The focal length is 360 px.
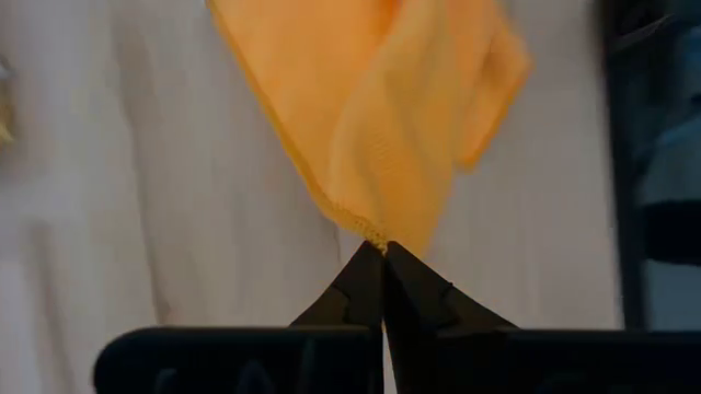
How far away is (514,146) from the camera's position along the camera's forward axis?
26.2cm

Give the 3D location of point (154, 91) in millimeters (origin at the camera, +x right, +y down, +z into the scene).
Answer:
(-145, -81, 258)

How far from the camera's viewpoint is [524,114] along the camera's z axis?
26.2 cm

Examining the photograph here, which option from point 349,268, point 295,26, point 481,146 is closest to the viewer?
point 349,268

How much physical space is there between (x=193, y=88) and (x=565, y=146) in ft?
0.915

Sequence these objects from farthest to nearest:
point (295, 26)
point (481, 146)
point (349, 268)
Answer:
point (481, 146), point (295, 26), point (349, 268)

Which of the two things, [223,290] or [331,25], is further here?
[223,290]

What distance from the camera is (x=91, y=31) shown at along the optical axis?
0.255 m

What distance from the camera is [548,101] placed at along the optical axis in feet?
0.857

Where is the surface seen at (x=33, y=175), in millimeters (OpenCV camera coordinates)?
(-236, -19, 259)

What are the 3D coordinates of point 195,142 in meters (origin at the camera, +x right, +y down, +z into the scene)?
(-0.116, -0.043, 0.259)

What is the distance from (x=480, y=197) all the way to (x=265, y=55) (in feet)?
0.583

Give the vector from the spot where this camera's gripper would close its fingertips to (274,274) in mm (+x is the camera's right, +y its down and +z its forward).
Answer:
(-69, 35, 154)

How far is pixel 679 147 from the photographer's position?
0.261m

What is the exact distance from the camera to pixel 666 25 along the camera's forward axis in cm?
24.3

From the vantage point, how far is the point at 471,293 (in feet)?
0.874

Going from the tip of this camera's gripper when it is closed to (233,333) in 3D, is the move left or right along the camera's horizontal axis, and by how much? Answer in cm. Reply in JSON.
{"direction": "left", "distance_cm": 2.2}

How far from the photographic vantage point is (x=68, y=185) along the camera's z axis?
259 mm

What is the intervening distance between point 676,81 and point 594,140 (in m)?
0.070

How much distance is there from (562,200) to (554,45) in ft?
0.379

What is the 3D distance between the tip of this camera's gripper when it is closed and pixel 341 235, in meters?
0.155

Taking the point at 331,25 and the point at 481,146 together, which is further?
the point at 481,146

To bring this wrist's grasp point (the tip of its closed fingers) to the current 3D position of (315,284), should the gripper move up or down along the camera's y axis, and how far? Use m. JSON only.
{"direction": "down", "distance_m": 0.043}

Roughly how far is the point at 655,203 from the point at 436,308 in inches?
11.50

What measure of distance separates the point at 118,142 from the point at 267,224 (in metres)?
0.125

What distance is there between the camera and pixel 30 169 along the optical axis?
0.849 ft

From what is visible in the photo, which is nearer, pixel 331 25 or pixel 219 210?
pixel 331 25
